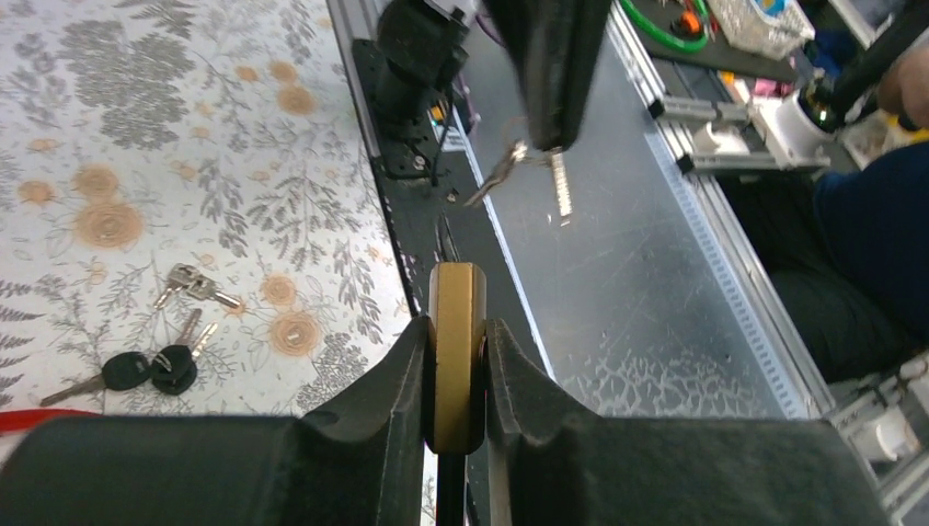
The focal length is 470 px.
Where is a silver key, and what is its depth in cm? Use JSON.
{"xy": [204, 290], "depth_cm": 38.7}
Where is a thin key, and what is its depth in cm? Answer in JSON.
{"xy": [127, 372], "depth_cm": 33.9}
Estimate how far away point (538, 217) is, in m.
0.578
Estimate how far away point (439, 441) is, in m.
0.106
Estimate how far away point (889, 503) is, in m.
0.591
